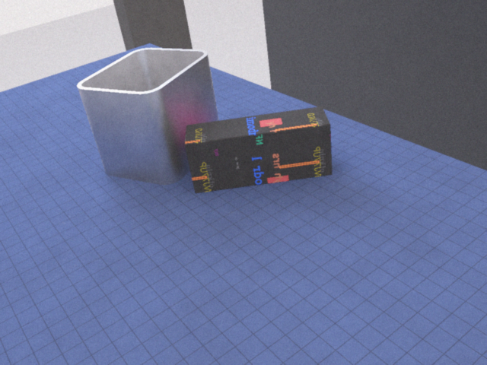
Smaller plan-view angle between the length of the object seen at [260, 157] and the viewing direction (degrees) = 89
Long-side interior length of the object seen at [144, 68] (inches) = 4.6
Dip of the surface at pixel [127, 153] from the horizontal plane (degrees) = 90
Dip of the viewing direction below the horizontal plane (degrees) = 33
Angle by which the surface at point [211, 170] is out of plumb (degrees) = 0
